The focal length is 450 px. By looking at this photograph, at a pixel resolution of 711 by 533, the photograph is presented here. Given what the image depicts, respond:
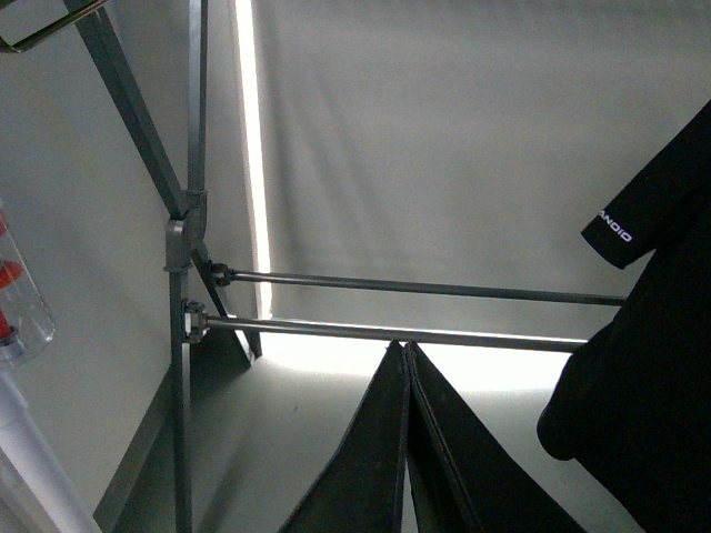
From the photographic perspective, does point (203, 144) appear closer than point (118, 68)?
No

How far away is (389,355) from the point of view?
92 mm

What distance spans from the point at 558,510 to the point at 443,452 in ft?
0.06

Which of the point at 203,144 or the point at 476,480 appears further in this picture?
the point at 203,144

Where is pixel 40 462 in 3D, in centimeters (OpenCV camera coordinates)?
(-40.0, 24.2, 55.9)

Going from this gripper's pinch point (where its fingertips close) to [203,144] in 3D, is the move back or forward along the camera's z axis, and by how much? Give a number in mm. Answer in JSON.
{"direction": "forward", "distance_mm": 800}

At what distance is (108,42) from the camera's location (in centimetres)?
54.7

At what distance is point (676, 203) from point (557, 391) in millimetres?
362

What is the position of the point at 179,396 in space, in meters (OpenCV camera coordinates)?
(-0.377, 0.267, 0.949)

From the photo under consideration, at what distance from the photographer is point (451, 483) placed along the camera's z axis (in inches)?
2.54

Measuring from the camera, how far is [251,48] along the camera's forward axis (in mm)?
1166

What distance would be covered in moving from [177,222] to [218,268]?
22.7 cm

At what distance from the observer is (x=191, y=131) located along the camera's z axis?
0.87 meters

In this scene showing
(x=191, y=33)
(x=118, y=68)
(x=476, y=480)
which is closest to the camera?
(x=476, y=480)

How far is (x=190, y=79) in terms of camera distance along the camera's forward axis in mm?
831

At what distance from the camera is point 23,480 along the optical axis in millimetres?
564

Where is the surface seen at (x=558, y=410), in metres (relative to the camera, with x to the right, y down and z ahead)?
(0.348, 0.235, 0.754)

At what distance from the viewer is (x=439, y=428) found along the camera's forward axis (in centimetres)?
7.2

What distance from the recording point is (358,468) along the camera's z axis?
6.4 cm

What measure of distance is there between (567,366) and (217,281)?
0.78 metres

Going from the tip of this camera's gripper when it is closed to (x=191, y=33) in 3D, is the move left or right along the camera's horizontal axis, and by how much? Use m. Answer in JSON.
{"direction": "left", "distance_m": 0.309}

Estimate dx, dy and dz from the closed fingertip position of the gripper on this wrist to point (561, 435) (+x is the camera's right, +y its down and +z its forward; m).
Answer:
(0.342, 0.260, 0.649)

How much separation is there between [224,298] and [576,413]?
0.84m

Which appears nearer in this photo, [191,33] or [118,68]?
[118,68]

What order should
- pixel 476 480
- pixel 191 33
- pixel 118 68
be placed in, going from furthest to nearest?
pixel 191 33 → pixel 118 68 → pixel 476 480

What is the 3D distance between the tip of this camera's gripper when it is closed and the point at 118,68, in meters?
0.64

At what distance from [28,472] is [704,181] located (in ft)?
3.06
